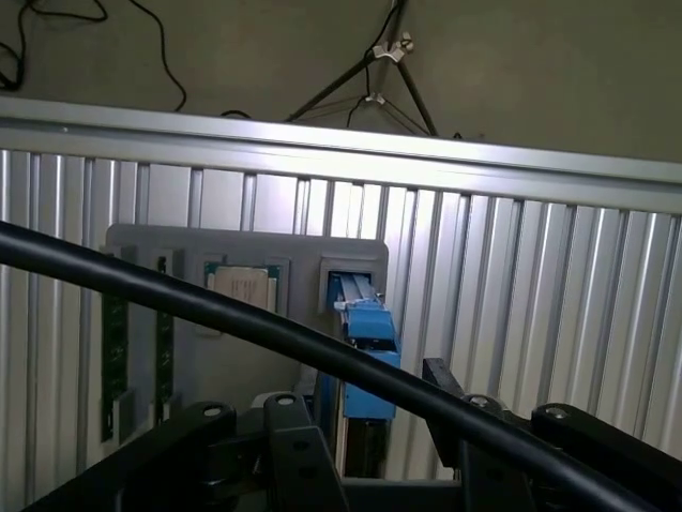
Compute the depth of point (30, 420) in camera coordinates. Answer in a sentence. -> The camera is separated from point (30, 420) by 0.325 m.
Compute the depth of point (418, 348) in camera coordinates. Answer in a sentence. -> The camera is separated from point (418, 348) by 0.323 m.
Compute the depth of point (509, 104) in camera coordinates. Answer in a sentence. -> The camera is separated from point (509, 104) by 1.170 m.
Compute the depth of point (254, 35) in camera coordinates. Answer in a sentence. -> The camera is separated from point (254, 35) by 1.131 m.
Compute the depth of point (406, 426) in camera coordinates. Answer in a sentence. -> The camera is separated from point (406, 426) by 0.329 m.
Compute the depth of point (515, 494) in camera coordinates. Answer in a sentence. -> The camera is separated from point (515, 494) by 0.070 m.
